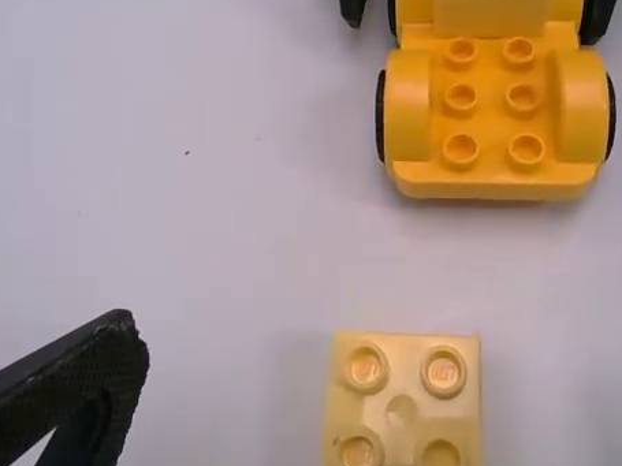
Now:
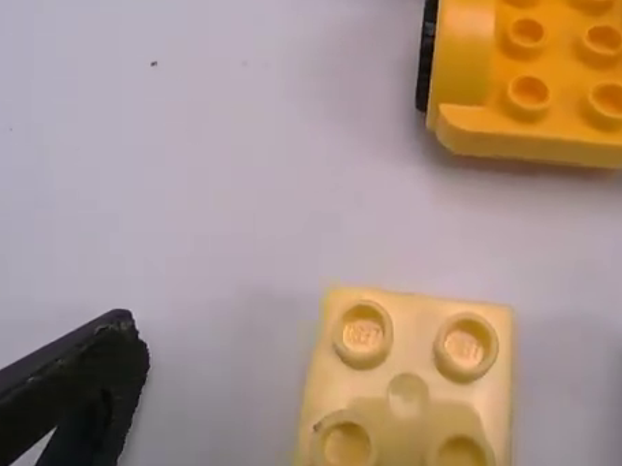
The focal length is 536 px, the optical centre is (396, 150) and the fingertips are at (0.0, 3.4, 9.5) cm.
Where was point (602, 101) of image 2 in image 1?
[520, 150]
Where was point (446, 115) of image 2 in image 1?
[397, 170]
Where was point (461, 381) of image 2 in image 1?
[442, 398]
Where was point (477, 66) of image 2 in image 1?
[418, 130]
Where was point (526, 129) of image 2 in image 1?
[461, 177]
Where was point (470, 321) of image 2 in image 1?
[445, 352]
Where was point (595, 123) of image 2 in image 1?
[515, 168]
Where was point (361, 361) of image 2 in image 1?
[365, 389]
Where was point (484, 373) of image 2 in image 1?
[460, 391]
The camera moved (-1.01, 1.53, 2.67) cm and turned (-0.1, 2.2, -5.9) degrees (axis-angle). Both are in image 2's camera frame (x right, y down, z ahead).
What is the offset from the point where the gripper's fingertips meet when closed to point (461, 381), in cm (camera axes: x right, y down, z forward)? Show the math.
In image 1: (442, 398)
Lens distortion: small
With the camera's turn undone = (442, 398) rotated by (0.1, -2.2, 5.9) degrees = (396, 399)
Disparity in x = 396 - 461 = -65 px
Pixels from centre = 396 - 396 = 0 px
Depth = (focal length * move right - pixels from centre * move ahead) / disparity = (536 * (-1.01) - 0 * 2.67) / (-65) = (-541.36 - 0) / (-65) = -541.36 / (-65) = 8.3 cm
Right of the camera = (x - centre x) * depth / focal length = (461 - 396) * 8.3 / 536 = 1.0 cm
Down from the camera = (y - centre y) * depth / focal length = (381 - 150) * 8.3 / 536 = 3.6 cm
From the fingertips = (right, down, depth) - fingertips = (1.0, 3.6, 8.3) - (0.0, 3.4, 9.5) = (1.0, 0.2, -1.2) cm
Is that point where the fingertips would close? yes
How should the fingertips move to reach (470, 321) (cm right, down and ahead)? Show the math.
In image 1: (445, 352)
Lens distortion: small
With the camera's turn undone = (445, 352) rotated by (0.1, -2.2, 5.9) degrees = (403, 353)
Disparity in x = 403 - 470 = -67 px
Pixels from centre = 403 - 396 = 7 px
Depth = (focal length * move right - pixels from centre * move ahead) / disparity = (536 * (-1.01) - 7 * 2.67) / (-67) = (-541.36 - 18.69) / (-67) = -560.05 / (-67) = 8.4 cm
Right of the camera = (x - centre x) * depth / focal length = (470 - 396) * 8.4 / 536 = 1.2 cm
Down from the camera = (y - centre y) * depth / focal length = (321 - 150) * 8.4 / 536 = 2.7 cm
From the fingertips = (right, down, depth) - fingertips = (1.2, 2.7, 8.4) - (0.0, 3.4, 9.5) = (1.2, -0.7, -1.1) cm
Is that point where the fingertips would close? maybe
